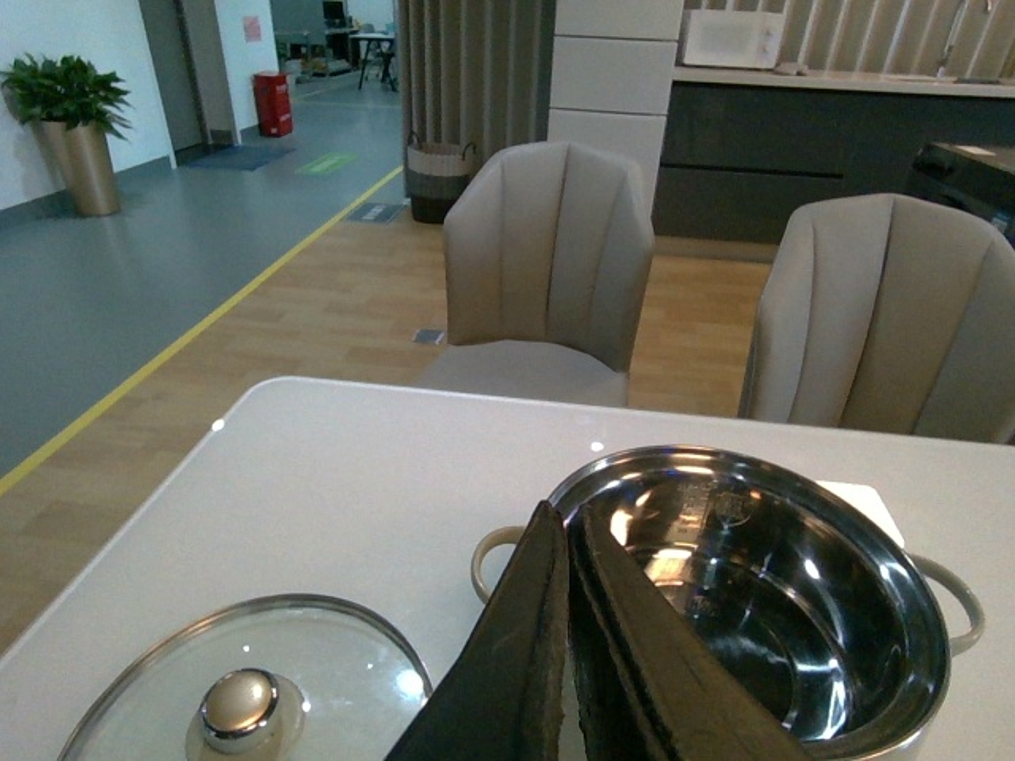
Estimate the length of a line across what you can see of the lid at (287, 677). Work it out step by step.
True size: about 22.2 cm
Endpoints: (118, 677), (427, 677)
Apparent size = 427 - 118 = 309 px
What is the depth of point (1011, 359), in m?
1.010
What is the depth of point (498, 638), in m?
0.070
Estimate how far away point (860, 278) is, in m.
1.097
